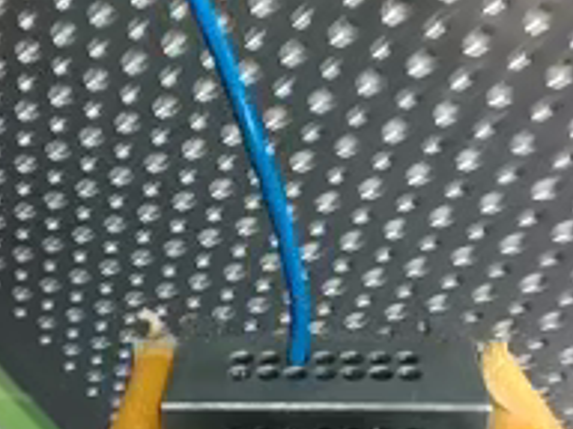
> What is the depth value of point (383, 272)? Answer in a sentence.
Measured from the camera, point (383, 272) is 362 mm away.
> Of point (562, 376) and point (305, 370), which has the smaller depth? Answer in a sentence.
Depth-wise, of point (562, 376) and point (305, 370), the nearer is point (305, 370).
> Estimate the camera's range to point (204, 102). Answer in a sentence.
Seen from the camera, point (204, 102) lies at a depth of 336 mm.
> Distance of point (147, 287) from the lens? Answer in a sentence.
The camera is separated from point (147, 287) by 413 mm.
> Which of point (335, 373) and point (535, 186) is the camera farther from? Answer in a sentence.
Between point (335, 373) and point (535, 186), the greater distance from the camera belongs to point (535, 186).
